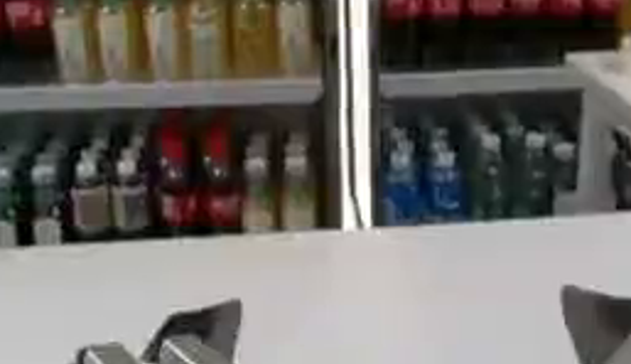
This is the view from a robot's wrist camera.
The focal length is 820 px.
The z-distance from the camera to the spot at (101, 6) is 1.34 meters.
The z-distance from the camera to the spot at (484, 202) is 1.45 meters.
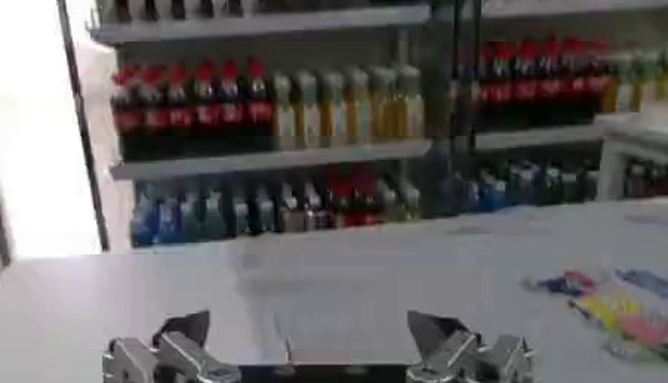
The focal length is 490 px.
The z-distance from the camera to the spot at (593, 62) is 1.48 meters.
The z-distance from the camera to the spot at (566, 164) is 1.64 meters.
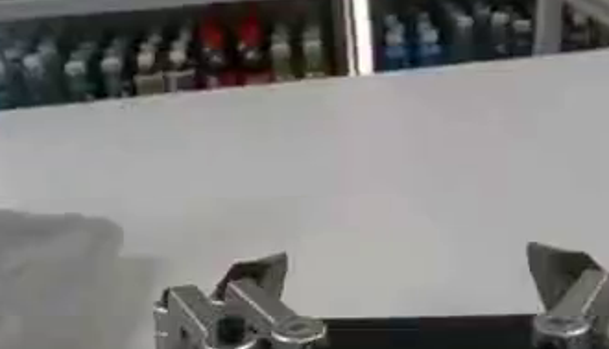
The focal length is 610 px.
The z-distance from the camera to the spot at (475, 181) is 0.40 meters.
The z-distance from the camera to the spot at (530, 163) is 0.41 meters.
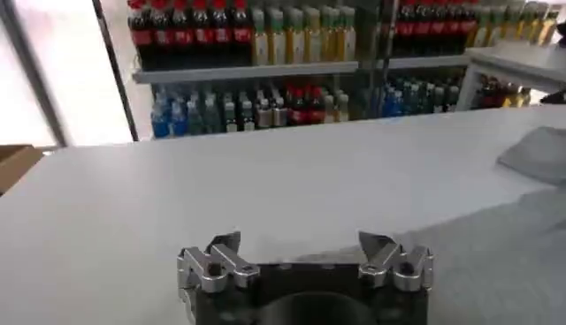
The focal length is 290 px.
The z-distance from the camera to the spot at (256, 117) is 1.28 meters.
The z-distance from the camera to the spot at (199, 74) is 1.11 meters.
